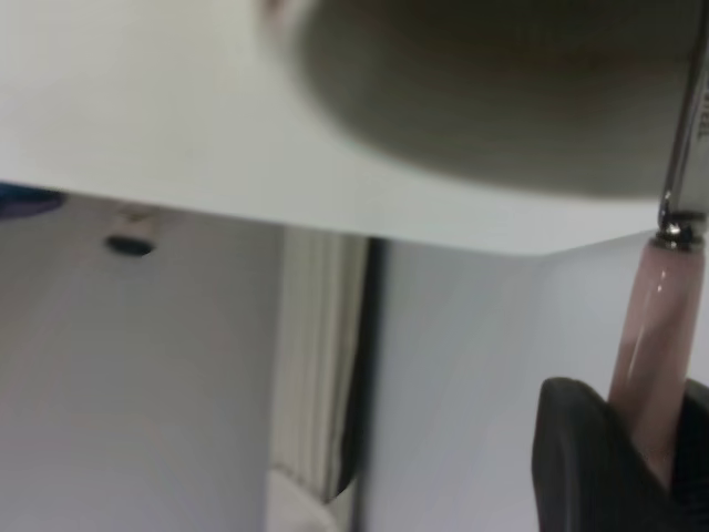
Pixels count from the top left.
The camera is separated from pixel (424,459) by 89 cm.
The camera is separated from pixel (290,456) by 114 cm.
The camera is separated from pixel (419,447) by 91 cm.
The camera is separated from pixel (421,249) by 94 cm.
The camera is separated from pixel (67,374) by 122 cm.
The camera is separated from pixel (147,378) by 125 cm.
